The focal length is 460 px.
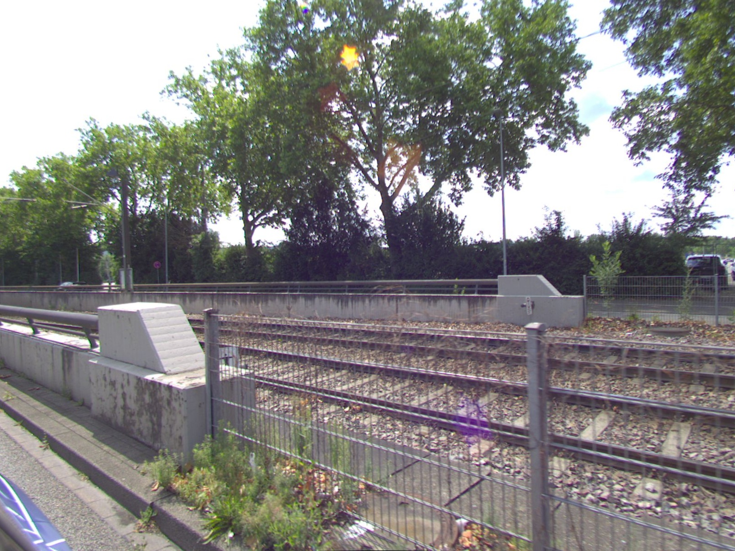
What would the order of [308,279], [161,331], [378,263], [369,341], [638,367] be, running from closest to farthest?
[638,367] < [369,341] < [161,331] < [378,263] < [308,279]

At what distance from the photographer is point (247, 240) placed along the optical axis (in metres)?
36.8

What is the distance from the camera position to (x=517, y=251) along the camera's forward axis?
2206 cm

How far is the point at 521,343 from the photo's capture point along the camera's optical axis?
9.71 metres

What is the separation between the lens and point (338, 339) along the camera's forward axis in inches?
469

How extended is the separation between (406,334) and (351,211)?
2072 centimetres

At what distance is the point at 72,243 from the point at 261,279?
128ft

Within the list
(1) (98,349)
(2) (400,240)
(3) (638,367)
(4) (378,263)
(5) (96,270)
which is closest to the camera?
(3) (638,367)

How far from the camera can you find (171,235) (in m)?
45.7

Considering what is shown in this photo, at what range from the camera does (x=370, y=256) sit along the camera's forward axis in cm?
2845

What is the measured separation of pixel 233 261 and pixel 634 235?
28656 mm

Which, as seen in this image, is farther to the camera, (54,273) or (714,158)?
(54,273)

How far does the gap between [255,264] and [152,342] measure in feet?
77.4

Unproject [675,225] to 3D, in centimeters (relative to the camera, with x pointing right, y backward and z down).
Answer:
(1229, -1788, -195)

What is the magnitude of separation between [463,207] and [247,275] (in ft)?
62.8

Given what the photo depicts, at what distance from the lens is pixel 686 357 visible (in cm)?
700

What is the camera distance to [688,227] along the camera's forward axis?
58.0ft

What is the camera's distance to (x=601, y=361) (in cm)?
770

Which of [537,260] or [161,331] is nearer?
[161,331]

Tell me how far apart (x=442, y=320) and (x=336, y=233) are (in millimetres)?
21551

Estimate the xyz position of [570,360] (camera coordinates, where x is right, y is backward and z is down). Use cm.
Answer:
(357, -794, 145)

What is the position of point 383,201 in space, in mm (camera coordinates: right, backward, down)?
(969, -27148, -4270)

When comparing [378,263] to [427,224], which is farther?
[378,263]
